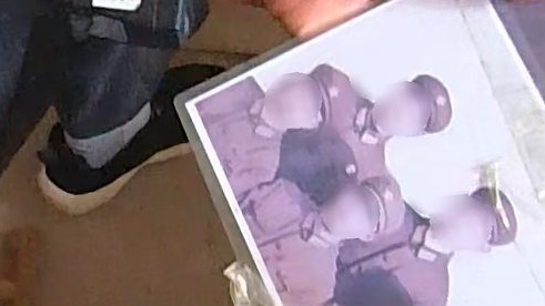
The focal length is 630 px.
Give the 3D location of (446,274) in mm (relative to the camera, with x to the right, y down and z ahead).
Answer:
(80, 57, 309)

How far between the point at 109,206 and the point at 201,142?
1.769 ft

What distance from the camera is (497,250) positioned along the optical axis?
306 millimetres

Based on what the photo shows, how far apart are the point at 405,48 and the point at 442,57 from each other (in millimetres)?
17

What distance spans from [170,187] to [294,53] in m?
0.549

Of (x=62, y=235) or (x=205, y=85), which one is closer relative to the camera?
(x=205, y=85)

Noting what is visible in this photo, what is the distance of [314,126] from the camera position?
0.321 meters

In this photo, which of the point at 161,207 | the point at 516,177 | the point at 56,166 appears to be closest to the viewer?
the point at 516,177

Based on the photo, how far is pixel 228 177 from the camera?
0.326 m

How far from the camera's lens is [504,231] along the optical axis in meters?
0.306

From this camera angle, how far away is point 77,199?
0.779 m

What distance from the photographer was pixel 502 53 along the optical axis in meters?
0.313

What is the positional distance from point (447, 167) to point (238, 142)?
100mm

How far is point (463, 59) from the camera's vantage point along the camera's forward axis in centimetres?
31.4

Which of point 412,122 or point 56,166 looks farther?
point 56,166

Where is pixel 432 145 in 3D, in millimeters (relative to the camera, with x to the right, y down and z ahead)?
(73, -3, 313)

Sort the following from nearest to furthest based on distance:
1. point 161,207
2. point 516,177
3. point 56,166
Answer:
point 516,177
point 56,166
point 161,207

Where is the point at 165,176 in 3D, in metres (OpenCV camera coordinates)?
(-0.145, 0.032, 0.847)

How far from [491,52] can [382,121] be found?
0.055 meters

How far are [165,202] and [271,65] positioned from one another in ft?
1.790

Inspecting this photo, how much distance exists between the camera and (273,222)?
32.1cm

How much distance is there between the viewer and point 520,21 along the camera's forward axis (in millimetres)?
318
